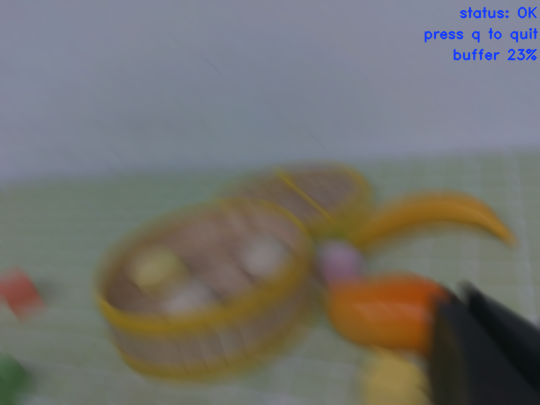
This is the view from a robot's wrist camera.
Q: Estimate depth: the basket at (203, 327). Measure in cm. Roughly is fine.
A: approx. 44 centimetres
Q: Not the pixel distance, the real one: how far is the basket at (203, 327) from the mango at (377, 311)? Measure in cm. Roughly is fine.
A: approx. 15 centimetres
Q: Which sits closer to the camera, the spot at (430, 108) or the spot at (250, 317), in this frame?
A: the spot at (250, 317)
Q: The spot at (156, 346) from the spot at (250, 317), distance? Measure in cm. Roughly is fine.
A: approx. 9 centimetres
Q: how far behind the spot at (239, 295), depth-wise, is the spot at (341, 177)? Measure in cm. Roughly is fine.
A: approx. 23 centimetres
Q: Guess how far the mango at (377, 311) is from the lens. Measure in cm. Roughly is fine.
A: approx. 43 centimetres
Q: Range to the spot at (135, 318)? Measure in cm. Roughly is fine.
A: approx. 45 centimetres
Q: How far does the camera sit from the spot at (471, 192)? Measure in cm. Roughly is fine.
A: approx. 66 centimetres
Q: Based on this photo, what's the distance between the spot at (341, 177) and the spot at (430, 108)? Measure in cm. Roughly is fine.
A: approx. 17 centimetres
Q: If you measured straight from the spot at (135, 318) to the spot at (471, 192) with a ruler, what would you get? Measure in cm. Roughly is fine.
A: approx. 45 centimetres
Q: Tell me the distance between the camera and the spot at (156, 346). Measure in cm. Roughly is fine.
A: approx. 45 centimetres
